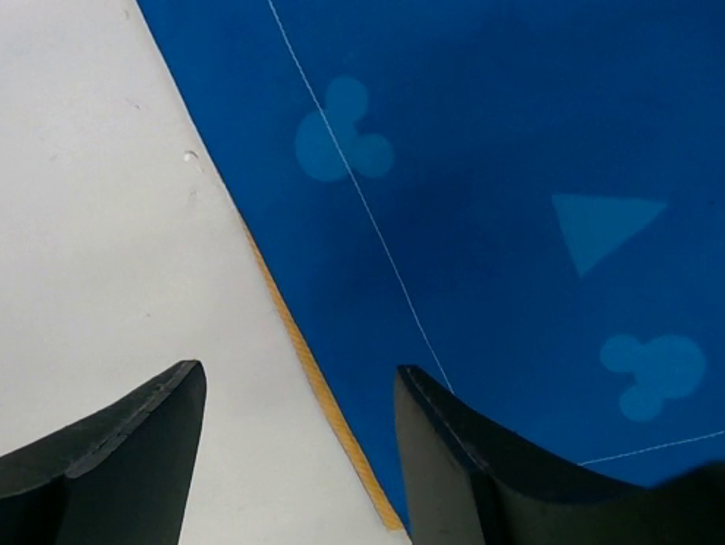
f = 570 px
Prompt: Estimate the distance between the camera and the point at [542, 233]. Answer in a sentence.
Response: In this image, the depth of the point at [542, 233] is roughly 8.0 inches.

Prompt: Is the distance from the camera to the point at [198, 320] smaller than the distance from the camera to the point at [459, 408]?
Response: no

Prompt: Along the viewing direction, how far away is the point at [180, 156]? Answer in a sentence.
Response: The distance between the camera and the point at [180, 156] comes out to 8.6 inches.

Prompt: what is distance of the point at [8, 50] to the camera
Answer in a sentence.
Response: The point at [8, 50] appears at a camera distance of 8.6 inches.

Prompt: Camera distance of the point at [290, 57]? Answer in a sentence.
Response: The point at [290, 57] lies at roughly 7.8 inches from the camera.

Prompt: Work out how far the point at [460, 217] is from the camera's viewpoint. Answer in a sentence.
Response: From the lens, the point at [460, 217] is about 8.1 inches away.

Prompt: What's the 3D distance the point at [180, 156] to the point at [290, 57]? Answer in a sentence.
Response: The vector from the point at [180, 156] to the point at [290, 57] has a length of 2.2 inches.

